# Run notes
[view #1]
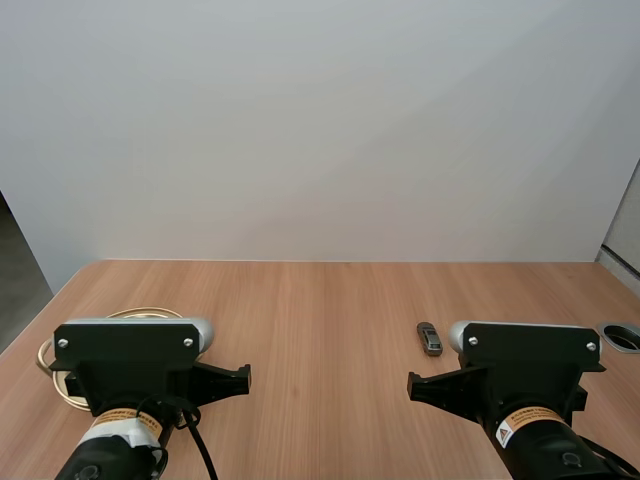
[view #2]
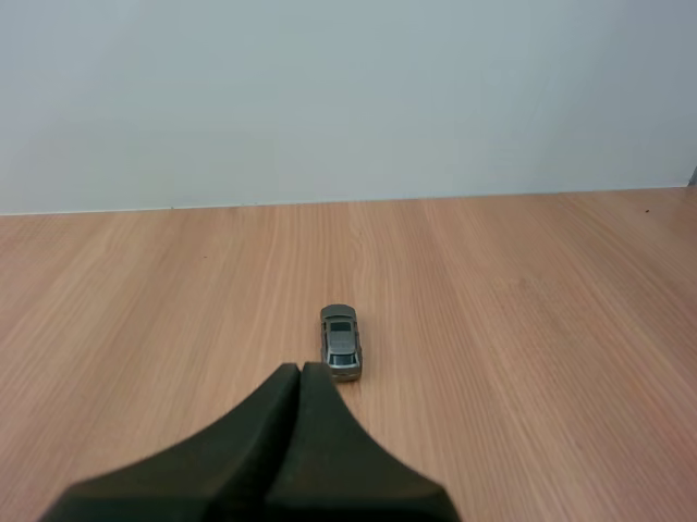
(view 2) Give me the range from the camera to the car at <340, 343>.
27.4 cm
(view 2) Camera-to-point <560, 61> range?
40.7 cm
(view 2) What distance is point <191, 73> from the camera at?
39.8 cm
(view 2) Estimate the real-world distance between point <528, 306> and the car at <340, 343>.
15.8 cm
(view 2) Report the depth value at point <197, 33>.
37.9 cm
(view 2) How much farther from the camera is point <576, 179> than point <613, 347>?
19.0 cm
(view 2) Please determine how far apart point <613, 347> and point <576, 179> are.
25.7 cm
